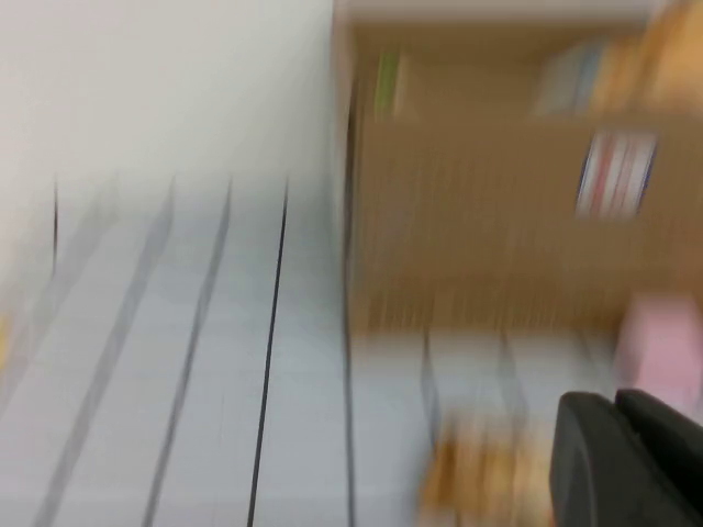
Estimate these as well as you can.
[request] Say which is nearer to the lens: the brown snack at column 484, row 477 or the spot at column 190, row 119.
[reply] The brown snack at column 484, row 477.
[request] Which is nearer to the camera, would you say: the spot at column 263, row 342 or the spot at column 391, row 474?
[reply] The spot at column 391, row 474.
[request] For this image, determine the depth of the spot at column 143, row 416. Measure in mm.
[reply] About 363 millimetres.
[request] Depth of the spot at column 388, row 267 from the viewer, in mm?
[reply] About 381 millimetres.
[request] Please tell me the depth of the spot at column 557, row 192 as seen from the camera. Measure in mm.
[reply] About 364 millimetres.
